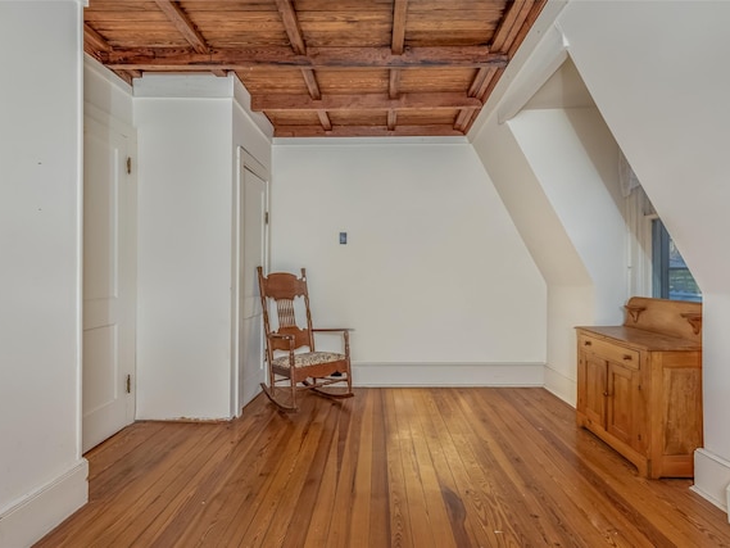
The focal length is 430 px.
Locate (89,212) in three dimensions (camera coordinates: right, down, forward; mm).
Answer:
(-1612, -360, 2513)

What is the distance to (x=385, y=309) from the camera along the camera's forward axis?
3.93 m

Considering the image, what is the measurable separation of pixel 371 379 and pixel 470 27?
2.82 metres

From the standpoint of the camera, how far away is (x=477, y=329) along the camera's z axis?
12.8ft

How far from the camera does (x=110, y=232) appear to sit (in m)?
2.70

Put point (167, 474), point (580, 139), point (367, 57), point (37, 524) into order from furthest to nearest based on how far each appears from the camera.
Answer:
point (580, 139), point (367, 57), point (167, 474), point (37, 524)

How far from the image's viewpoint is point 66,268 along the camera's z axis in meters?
1.81

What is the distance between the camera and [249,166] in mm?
3294

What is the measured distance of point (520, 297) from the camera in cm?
389

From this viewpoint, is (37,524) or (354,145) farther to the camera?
(354,145)

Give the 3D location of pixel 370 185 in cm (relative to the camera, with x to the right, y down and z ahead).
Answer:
(5, -82, 394)

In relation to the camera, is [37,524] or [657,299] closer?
[37,524]

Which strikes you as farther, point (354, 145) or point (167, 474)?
point (354, 145)

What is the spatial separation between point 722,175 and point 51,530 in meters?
2.94

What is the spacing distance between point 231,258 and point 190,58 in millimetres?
1293

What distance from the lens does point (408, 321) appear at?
155 inches

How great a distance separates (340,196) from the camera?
12.9 ft

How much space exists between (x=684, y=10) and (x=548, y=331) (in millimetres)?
2897

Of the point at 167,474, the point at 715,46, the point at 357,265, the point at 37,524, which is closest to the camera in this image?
the point at 715,46

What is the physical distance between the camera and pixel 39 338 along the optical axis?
1661mm

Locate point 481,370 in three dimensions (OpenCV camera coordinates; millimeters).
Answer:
(1063, 875, 3856)

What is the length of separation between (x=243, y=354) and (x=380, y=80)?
2266 mm

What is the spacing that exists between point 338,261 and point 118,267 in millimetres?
1780
